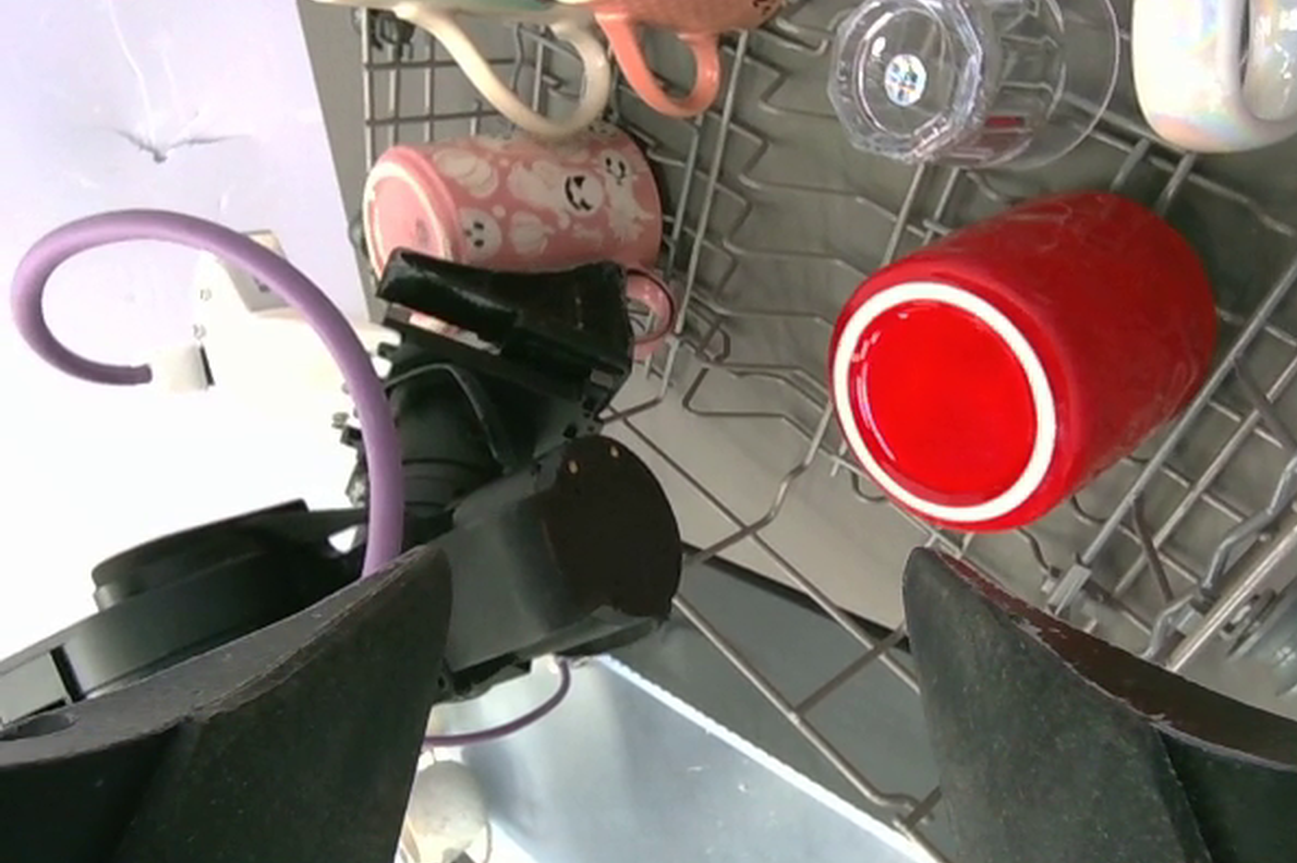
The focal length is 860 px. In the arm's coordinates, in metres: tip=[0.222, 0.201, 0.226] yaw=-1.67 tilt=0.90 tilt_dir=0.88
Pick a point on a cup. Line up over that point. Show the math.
Cup: at (1005, 360)
Spot straight below the gripper: (1003, 399)
Error right in the image ≈ 0.000 m
Error up in the image ≈ 0.011 m
Image right, in the arm's axes = (cos(yaw), sin(yaw)) = (cos(-1.67), sin(-1.67)) = (-0.099, -0.995)
Image up, in the arm's axes = (-sin(yaw), cos(yaw)) = (0.995, -0.099)
Move = error right × image right + error up × image up = 0.000 × (-0.099, -0.995) + 0.011 × (0.995, -0.099) = (0.011, -0.001) m
New position = tip + move = (0.222, 0.201) + (0.011, -0.001) = (0.233, 0.200) m
Length of the move = √(0.011² + (-0.001)²) = 0.011 m
Lined up to begin with (within 0.02 m)? 0.011 < 0.02, so yes
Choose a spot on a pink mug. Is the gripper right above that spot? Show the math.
Pink mug: at (506, 203)
Spot straight below the gripper: (1003, 399)
Error right in the image ≈ -0.237 m
Error up in the image ≈ 0.023 m
Image right, in the arm's axes = (cos(yaw), sin(yaw)) = (cos(-1.67), sin(-1.67)) = (-0.099, -0.995)
Image up, in the arm's axes = (-sin(yaw), cos(yaw)) = (0.995, -0.099)
Move = error right × image right + error up × image up = -0.237 × (-0.099, -0.995) + 0.023 × (0.995, -0.099) = (0.046, 0.234) m
New position = tip + move = (0.222, 0.201) + (0.046, 0.234) = (0.268, 0.435) m
Length of the move = √(0.046² + 0.234²) = 0.238 m
Lined up (within 0.02 m)? 0.238 ≥ 0.02, so no
